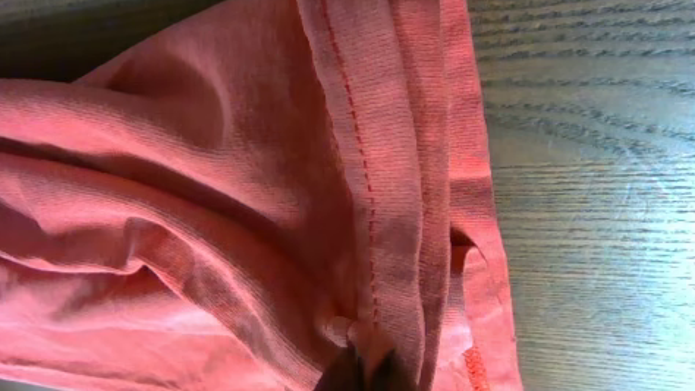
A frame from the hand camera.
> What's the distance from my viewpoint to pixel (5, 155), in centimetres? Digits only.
17.3
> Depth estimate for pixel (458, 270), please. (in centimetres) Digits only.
12.8
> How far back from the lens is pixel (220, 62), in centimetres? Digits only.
11.8
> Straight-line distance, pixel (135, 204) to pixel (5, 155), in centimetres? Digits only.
6.3
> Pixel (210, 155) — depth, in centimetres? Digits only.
13.0
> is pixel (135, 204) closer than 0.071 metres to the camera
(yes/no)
No.
